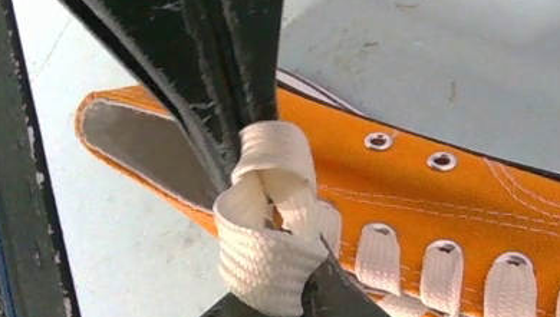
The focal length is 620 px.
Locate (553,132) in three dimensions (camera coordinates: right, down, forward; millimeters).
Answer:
(84, -8, 187)

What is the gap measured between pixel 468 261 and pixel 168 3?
0.098 m

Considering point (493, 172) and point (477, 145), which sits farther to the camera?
point (477, 145)

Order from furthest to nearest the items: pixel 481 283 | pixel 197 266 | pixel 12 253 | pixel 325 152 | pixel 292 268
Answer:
pixel 12 253 → pixel 197 266 → pixel 325 152 → pixel 481 283 → pixel 292 268

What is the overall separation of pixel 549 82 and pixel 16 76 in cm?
31.2

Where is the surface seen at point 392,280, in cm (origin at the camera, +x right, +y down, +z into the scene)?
(2.8, 3.0, 15.3)

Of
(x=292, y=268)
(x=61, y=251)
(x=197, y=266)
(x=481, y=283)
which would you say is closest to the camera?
(x=292, y=268)

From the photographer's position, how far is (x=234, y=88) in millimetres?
126

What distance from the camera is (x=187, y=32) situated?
112mm

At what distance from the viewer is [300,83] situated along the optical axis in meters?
0.247

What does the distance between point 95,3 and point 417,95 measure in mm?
138

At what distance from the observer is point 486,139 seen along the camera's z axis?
20.0 centimetres

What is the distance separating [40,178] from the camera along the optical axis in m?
0.368

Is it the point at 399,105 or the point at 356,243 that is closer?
the point at 356,243

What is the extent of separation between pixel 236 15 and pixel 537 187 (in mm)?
92

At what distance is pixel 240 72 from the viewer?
12.3cm

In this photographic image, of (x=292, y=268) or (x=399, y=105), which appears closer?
(x=292, y=268)

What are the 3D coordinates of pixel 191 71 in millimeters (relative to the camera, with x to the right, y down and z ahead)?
(-17, -17, 118)

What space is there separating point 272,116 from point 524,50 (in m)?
0.101

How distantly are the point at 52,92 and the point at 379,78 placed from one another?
0.216m

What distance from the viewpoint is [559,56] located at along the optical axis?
18.6cm

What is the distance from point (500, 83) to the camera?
0.647 ft

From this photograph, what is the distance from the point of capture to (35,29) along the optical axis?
1.219 feet
